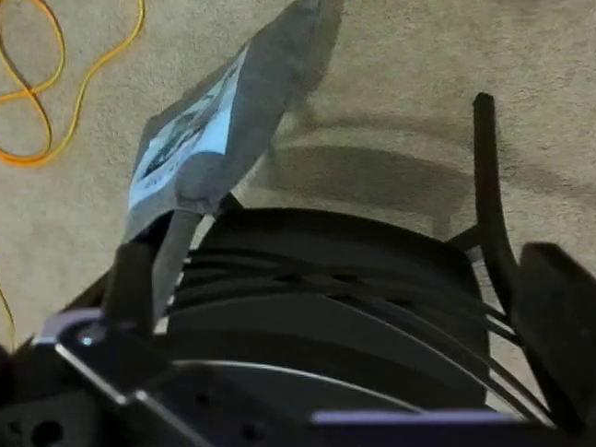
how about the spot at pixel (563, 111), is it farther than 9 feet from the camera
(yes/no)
no
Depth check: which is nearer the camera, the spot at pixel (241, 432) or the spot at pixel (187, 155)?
spot at pixel (241, 432)
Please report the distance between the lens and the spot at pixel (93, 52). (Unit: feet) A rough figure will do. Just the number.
4
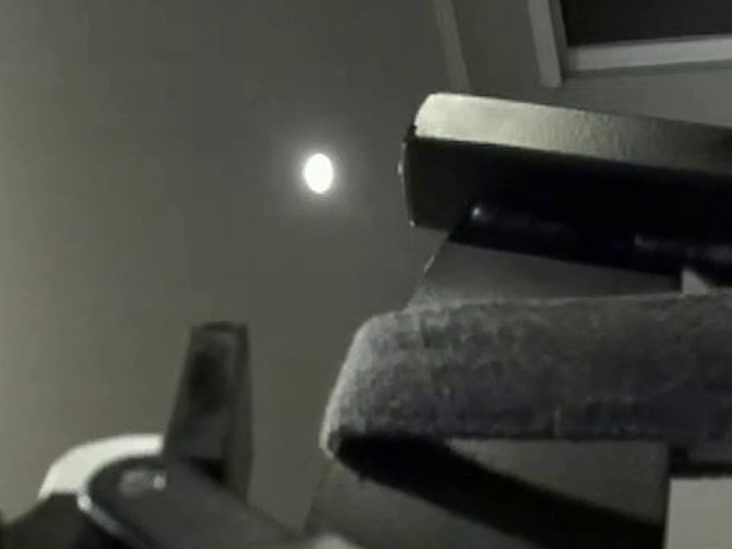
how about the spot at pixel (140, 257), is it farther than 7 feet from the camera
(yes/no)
yes
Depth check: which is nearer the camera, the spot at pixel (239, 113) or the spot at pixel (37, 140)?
spot at pixel (37, 140)
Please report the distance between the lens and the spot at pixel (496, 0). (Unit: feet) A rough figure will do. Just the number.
16
